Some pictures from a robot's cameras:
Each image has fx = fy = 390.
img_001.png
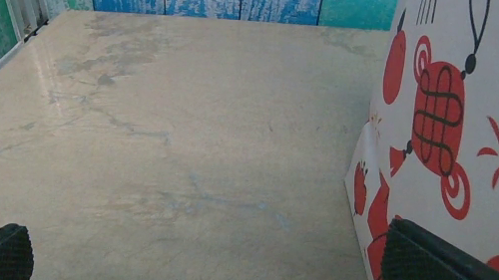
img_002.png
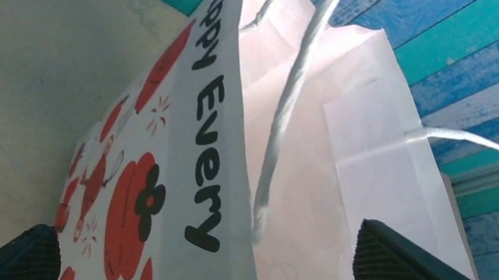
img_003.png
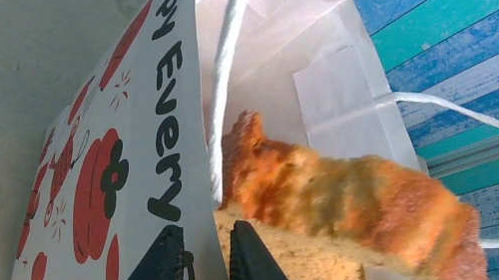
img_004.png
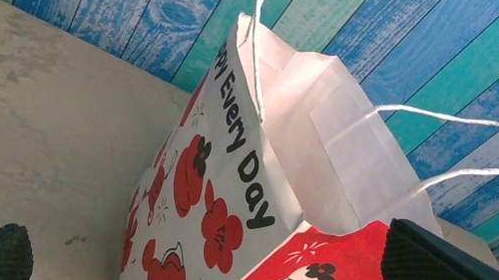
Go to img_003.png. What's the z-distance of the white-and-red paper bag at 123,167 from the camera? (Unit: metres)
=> 0.152m
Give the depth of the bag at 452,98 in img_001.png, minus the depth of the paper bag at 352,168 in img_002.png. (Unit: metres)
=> -0.098m
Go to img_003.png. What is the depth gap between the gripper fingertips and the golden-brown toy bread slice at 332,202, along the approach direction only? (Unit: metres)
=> 0.014m
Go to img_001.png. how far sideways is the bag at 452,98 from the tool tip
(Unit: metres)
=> Right: 0.073m
